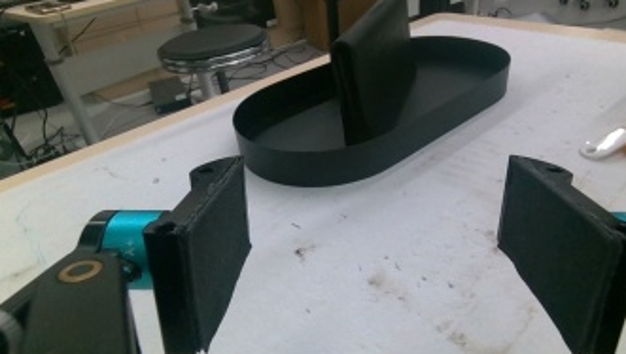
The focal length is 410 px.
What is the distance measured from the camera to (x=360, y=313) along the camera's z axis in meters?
0.206

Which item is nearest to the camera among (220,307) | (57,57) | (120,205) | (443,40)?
(220,307)

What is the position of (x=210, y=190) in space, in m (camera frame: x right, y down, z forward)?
(-0.022, 0.003, 0.090)

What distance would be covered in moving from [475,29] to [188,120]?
1.408 feet

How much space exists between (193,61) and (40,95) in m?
1.572

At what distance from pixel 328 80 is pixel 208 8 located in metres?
1.655

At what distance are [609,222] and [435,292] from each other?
0.483 ft

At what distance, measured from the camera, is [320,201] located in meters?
0.288

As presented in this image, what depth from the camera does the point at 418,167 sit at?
0.306 metres

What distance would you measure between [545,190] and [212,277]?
74mm

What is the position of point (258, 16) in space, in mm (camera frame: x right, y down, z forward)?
(-360, -1072, 2768)

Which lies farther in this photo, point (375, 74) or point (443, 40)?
point (443, 40)

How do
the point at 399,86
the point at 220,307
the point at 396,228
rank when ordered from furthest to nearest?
the point at 399,86 → the point at 396,228 → the point at 220,307

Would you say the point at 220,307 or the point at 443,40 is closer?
the point at 220,307

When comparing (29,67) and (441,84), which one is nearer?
(441,84)

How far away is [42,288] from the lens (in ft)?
0.212

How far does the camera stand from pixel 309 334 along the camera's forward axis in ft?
0.656

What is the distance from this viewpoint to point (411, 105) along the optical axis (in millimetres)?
399

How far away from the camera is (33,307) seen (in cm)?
6.1

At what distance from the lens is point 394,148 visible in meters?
0.304

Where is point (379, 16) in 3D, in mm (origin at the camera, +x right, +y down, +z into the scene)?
(54, -130, 331)

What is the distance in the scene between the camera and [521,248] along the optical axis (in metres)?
0.104

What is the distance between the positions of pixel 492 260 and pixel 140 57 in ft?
6.258
